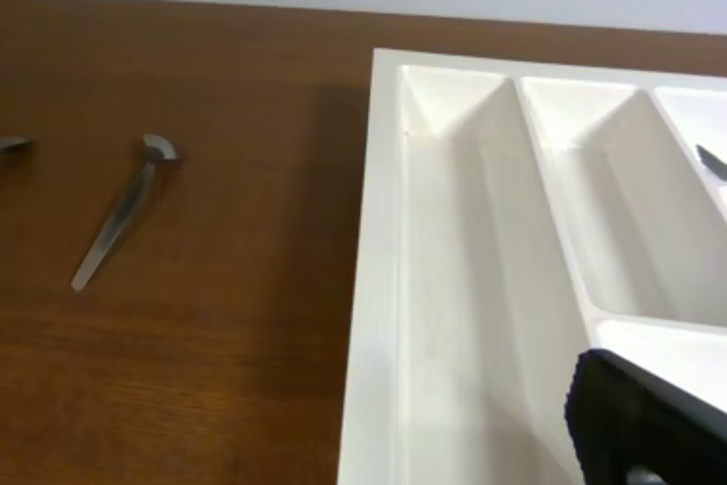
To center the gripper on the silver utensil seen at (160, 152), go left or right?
Left
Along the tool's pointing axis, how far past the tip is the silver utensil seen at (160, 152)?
30.4 cm
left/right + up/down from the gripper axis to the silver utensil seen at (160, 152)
Left 8.0 cm and down 10.1 cm
